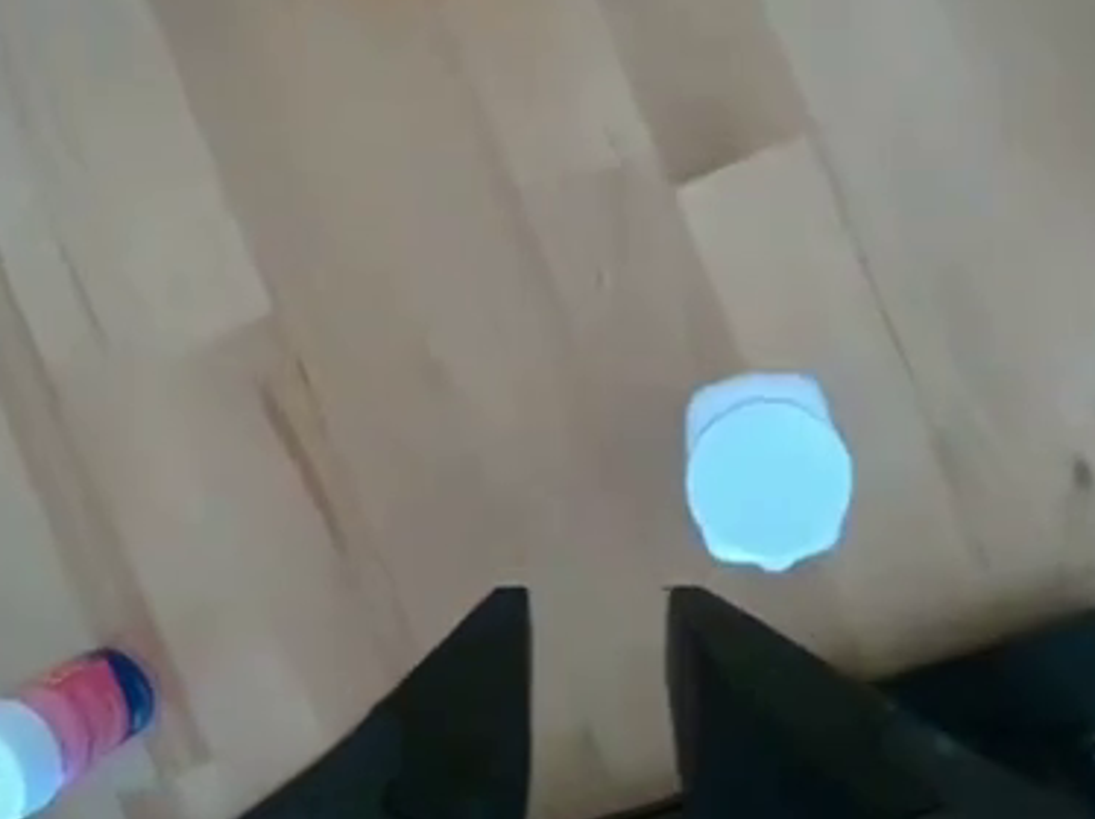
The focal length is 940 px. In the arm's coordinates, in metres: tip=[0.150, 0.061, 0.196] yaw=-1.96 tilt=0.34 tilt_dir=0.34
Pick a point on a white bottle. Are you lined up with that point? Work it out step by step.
White bottle: at (768, 451)
Spot straight below the gripper: (682, 486)
Offset right in the image: about 0.019 m
Offset up in the image: about 0.009 m
Image right, in the arm's axes = (cos(yaw), sin(yaw)) = (cos(-1.96), sin(-1.96)) = (-0.379, -0.925)
Image up, in the arm's axes = (-sin(yaw), cos(yaw)) = (0.925, -0.379)
Move = offset right * image right + offset up * image up = 0.019 * (-0.379, -0.925) + 0.009 * (0.925, -0.379) = (0.001, -0.021) m
Goal = tip + move = (0.150, 0.061) + (0.001, -0.021) = (0.151, 0.040) m
Length of the move = sqrt(0.001^2 + (-0.021)^2) = 0.021 m
Lined up (within 0.02 m)? 0.021 >= 0.02, so no
